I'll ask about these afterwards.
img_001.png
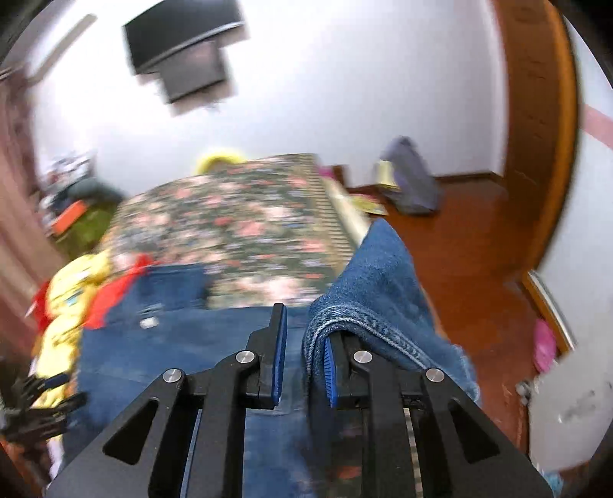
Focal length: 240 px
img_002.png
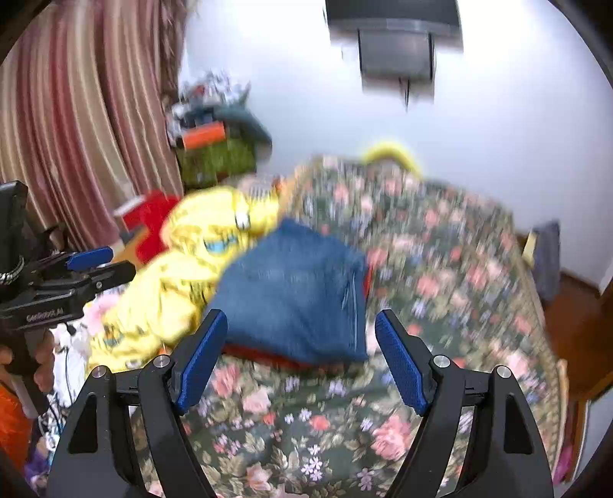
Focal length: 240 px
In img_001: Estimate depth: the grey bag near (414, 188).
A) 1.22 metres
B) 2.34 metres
A
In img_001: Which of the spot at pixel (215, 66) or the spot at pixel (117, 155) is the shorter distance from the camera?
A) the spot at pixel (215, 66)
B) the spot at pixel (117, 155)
A
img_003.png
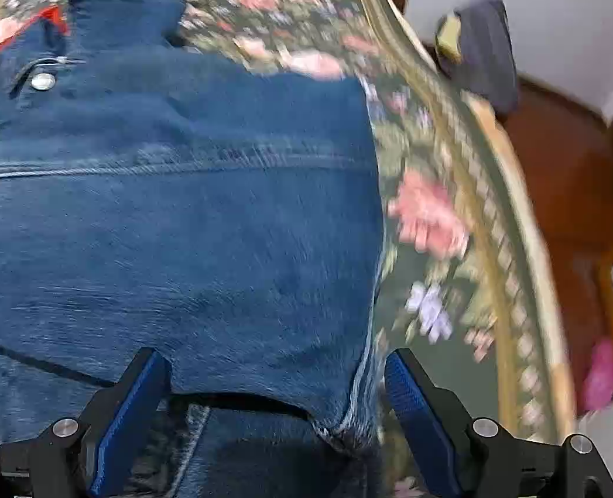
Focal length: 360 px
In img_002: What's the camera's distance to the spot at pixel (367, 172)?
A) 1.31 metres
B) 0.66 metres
B
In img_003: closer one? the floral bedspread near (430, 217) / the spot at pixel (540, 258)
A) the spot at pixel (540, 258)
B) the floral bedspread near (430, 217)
B
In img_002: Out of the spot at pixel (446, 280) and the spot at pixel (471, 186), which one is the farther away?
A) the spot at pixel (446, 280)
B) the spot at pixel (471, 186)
B
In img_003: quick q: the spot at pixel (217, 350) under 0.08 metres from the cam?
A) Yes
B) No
B
